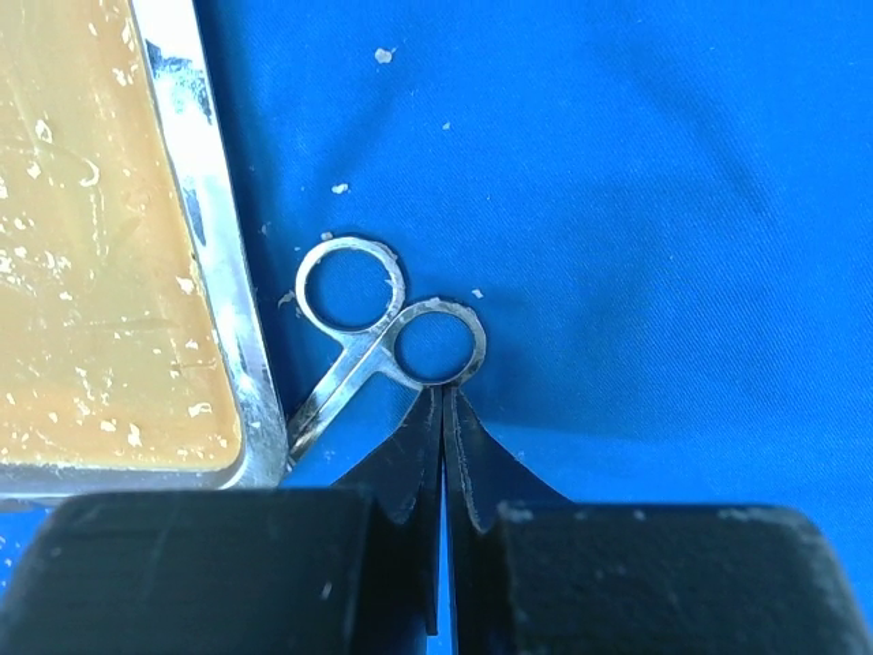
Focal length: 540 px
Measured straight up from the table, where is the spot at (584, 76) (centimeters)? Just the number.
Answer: 0.0
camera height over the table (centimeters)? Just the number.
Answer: 12.5
